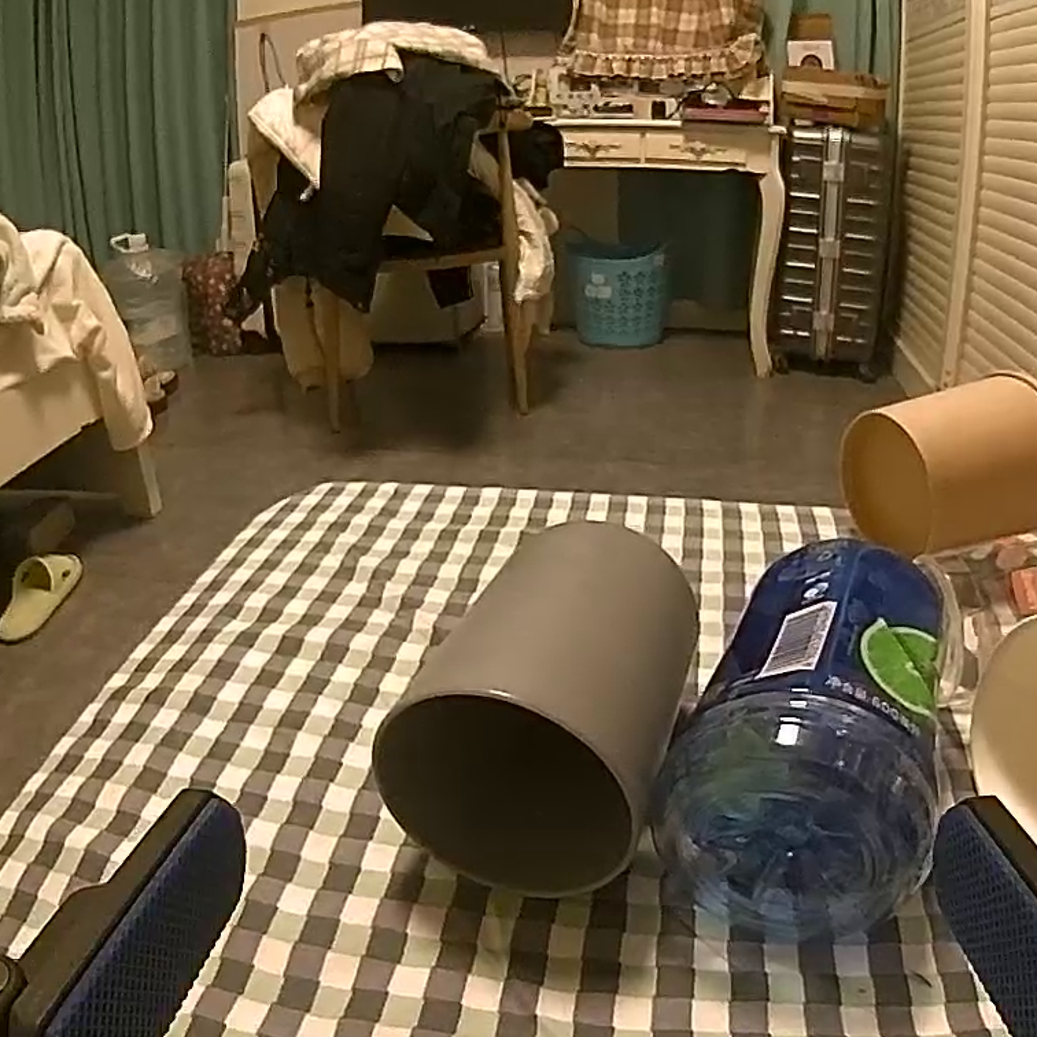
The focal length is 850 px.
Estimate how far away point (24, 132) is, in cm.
248.6
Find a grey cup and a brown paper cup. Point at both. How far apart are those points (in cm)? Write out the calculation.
Grey cup: at (521, 745), depth ~ 25.5 cm
Brown paper cup: at (978, 460), depth ~ 33.8 cm
Offset in the image plane ~ 21.5 cm
Depth offset = 33.8 - 25.5 = 8.3 cm
Total distance = sqrt(offset in the image plane**2 + depth offset**2) = sqrt(21.5**2 + 8.3**2) = 23.0 cm
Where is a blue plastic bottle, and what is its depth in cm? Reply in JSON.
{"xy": [796, 788], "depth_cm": 17.8}
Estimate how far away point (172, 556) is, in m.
1.425
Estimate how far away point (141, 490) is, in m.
1.508
